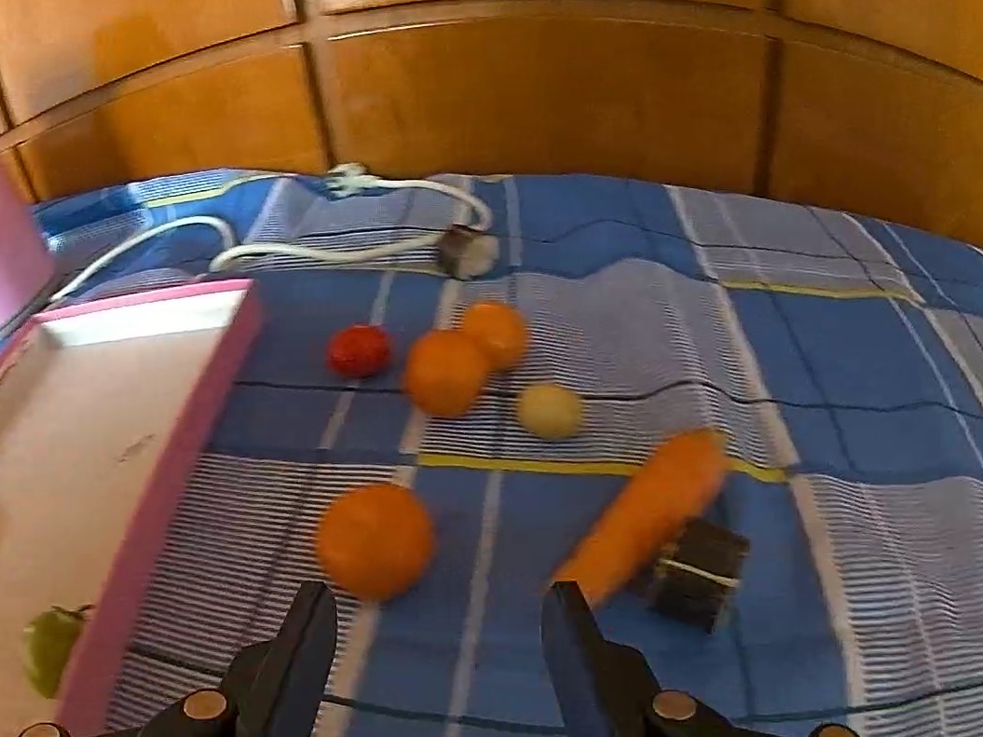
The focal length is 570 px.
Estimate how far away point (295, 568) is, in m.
0.210
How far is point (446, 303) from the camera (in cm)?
32.3
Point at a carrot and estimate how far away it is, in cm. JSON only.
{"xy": [680, 479], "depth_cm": 19.2}
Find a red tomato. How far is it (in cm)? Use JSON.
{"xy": [359, 352], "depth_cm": 27.8}
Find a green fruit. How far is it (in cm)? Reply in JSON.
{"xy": [54, 630], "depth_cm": 16.0}
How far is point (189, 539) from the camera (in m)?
0.223
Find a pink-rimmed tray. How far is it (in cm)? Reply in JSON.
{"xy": [43, 496], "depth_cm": 24.5}
